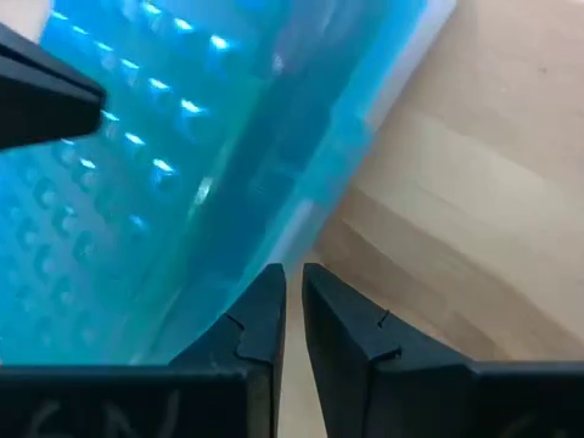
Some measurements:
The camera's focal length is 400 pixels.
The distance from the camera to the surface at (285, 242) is 5.2 inches.
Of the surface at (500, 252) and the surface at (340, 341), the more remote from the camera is the surface at (500, 252).
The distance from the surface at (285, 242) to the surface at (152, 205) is 1.8 inches.
